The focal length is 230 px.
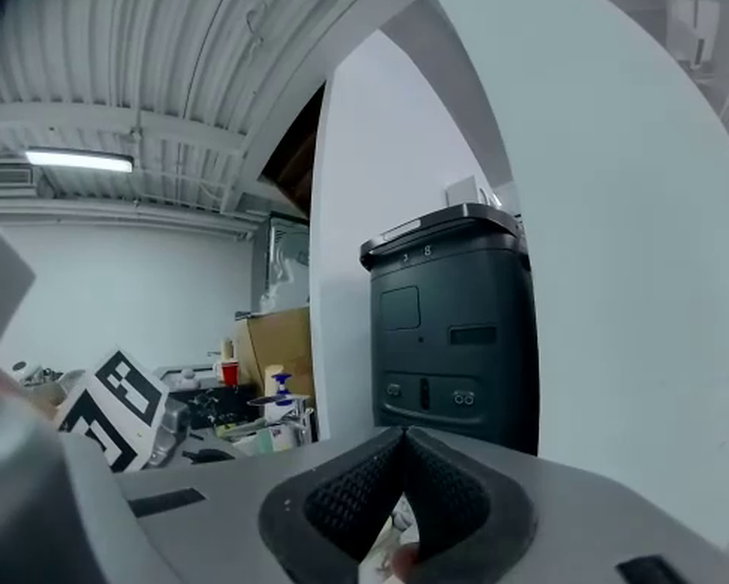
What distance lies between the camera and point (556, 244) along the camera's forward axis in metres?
0.14

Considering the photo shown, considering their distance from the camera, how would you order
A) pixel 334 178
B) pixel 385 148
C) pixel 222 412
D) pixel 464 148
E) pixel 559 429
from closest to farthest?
pixel 559 429 → pixel 222 412 → pixel 334 178 → pixel 385 148 → pixel 464 148

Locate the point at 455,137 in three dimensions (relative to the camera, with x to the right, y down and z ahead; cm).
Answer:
(100.0, -186.9, 230.2)

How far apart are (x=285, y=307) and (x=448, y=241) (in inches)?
55.46

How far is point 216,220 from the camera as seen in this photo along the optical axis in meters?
2.93

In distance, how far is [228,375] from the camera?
2.775 ft

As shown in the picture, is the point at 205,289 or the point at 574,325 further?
the point at 205,289

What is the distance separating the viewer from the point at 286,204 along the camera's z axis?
2.84 metres

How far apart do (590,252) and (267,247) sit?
1910 mm

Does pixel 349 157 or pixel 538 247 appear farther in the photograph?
pixel 349 157

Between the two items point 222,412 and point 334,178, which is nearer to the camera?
point 222,412

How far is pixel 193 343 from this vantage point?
2818 millimetres

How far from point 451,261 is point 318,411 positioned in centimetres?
79.8

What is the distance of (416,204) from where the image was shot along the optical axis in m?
1.47

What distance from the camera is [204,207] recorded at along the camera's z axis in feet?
10.00

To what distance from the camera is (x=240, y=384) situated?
0.86 m

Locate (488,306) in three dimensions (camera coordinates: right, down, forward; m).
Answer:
(0.298, 0.030, 0.492)

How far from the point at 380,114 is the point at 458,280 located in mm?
1459

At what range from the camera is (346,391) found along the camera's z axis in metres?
0.89

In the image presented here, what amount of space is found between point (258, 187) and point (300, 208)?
21.23 inches

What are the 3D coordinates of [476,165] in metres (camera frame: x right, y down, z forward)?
(1.444, -1.760, 2.657)

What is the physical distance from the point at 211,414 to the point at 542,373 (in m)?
1.02

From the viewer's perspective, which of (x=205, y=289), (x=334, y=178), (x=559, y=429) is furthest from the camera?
(x=205, y=289)
